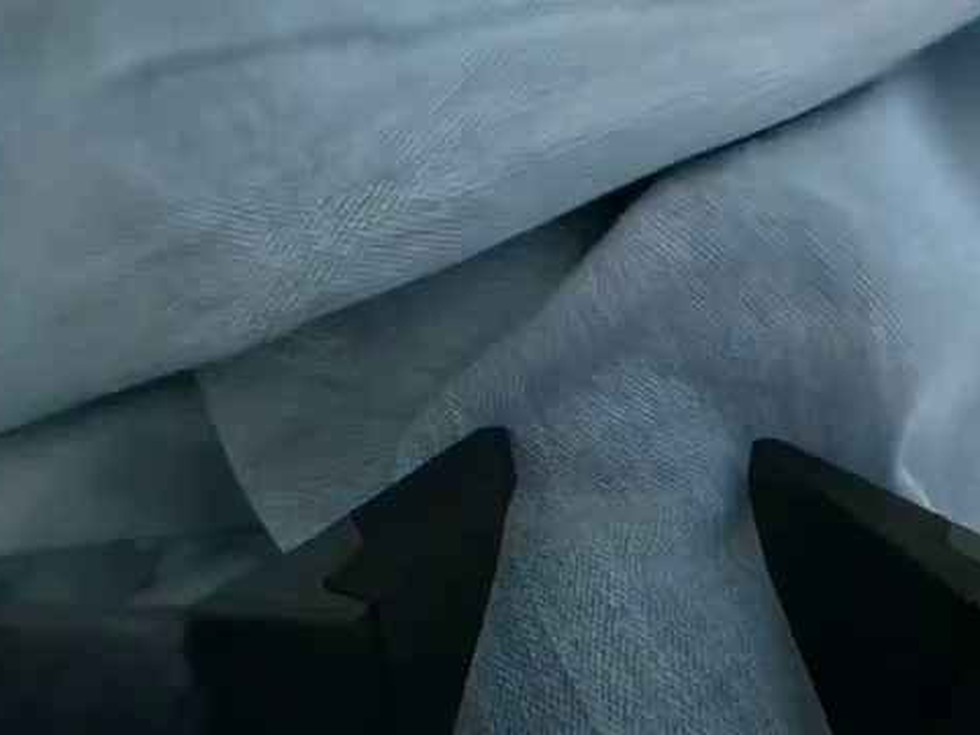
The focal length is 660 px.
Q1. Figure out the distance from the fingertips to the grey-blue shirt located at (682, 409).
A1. That's about 1.6 cm.

